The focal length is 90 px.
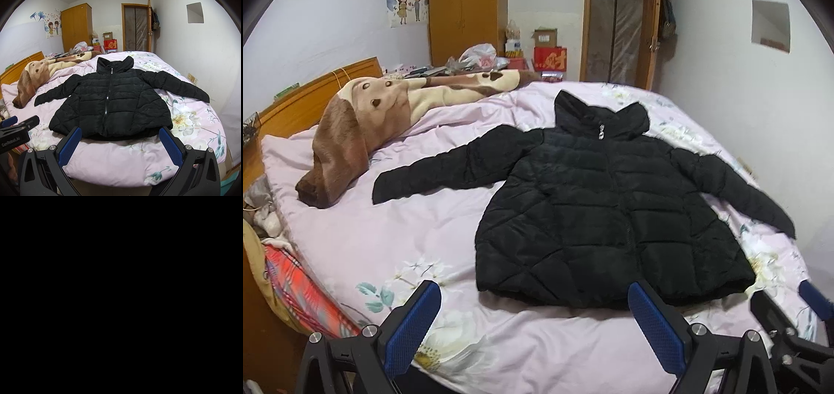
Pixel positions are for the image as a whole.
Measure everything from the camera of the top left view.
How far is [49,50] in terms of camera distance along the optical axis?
1411mm

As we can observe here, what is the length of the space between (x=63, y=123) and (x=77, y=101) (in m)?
0.13

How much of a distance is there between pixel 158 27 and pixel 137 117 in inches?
94.83

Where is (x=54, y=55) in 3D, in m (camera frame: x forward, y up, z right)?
(1.452, 0.972, -1.417)

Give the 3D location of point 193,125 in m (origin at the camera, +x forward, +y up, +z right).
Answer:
(0.273, -0.095, 0.279)

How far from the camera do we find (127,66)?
639mm

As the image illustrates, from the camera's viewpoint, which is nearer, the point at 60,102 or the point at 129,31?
the point at 60,102

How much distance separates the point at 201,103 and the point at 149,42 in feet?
7.33

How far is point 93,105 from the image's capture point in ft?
1.26

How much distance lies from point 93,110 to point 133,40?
307.3 centimetres

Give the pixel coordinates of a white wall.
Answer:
(203, 60)

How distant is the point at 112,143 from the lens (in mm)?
286

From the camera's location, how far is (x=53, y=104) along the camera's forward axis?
456 mm

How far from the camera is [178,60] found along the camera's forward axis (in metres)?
1.40

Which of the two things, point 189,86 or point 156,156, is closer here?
point 156,156

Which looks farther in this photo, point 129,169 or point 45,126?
point 45,126

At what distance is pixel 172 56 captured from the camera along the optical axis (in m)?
1.56

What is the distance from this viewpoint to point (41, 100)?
0.47m
